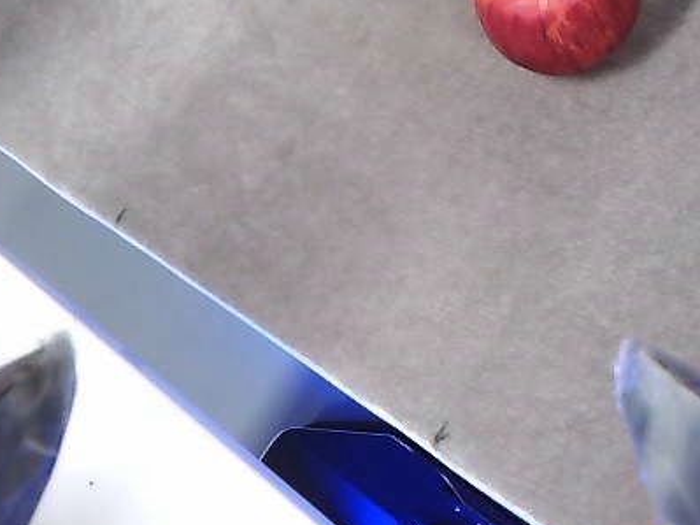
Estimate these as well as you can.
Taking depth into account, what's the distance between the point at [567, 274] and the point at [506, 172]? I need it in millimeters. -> about 56 millimeters
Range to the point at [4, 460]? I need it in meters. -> about 0.108 meters
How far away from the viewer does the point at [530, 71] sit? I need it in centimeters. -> about 37.3 centimeters
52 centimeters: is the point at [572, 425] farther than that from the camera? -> nope
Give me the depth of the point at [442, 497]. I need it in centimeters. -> about 99.9 centimeters
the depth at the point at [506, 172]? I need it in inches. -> about 14.3 inches
